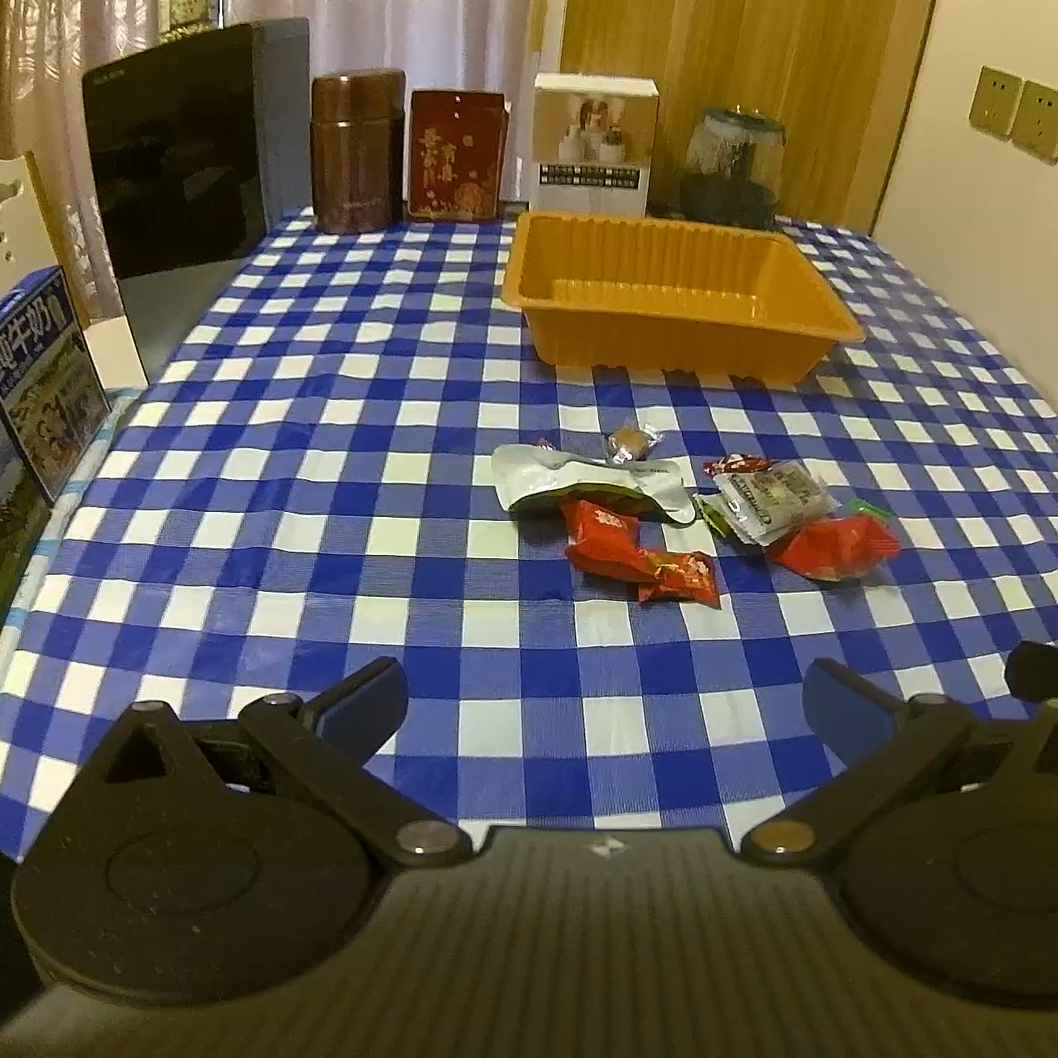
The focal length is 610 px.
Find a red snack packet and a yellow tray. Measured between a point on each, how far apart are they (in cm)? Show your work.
Red snack packet: at (832, 548), depth ≈ 30.7 cm
Yellow tray: at (629, 277), depth ≈ 57.2 cm
Difference across the image ≈ 27.2 cm
Depth difference = 57.2 - 30.7 = 26.5 cm
Total distance = sqrt(difference across the image^2 + depth difference^2) = sqrt(27.2^2 + 26.5^2) = 38.0 cm
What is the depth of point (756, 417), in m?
0.439
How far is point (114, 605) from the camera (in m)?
0.253
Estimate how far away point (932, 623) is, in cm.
31.7
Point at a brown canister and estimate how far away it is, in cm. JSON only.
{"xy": [358, 108], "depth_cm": 51.8}
